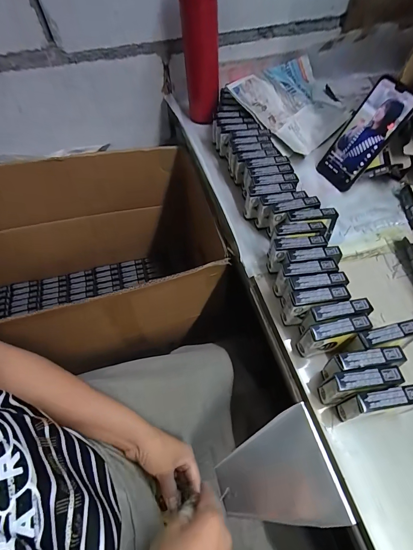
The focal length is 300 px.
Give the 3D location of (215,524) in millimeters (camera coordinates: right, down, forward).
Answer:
(9, 246, 281)

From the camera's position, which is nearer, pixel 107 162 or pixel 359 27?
pixel 107 162

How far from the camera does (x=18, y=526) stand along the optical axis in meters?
0.208

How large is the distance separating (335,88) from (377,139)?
14.29 inches

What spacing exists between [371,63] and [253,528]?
3.414ft

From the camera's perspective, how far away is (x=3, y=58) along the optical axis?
0.551m

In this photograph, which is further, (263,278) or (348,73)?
(348,73)

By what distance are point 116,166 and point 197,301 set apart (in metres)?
0.345

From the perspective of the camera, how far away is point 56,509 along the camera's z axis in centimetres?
24.4

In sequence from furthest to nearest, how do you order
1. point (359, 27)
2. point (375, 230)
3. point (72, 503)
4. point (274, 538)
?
point (359, 27)
point (375, 230)
point (274, 538)
point (72, 503)

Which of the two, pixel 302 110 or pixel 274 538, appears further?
pixel 302 110

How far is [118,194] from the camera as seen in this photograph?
0.715 meters

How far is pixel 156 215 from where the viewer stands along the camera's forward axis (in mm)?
801

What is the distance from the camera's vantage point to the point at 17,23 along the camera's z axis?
1.714ft

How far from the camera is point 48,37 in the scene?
0.542 metres

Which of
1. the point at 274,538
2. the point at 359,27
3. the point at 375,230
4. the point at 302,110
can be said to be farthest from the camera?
the point at 359,27

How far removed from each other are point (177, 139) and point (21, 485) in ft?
2.458

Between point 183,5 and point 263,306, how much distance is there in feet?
1.872

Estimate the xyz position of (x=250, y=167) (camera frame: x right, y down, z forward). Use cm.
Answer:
(7.4, -17.5, 49.8)

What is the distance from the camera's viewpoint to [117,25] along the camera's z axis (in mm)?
595

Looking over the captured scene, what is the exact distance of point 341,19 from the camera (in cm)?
70.5

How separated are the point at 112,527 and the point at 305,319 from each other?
0.304 m

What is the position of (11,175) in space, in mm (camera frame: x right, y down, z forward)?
(-387, -196, 615)
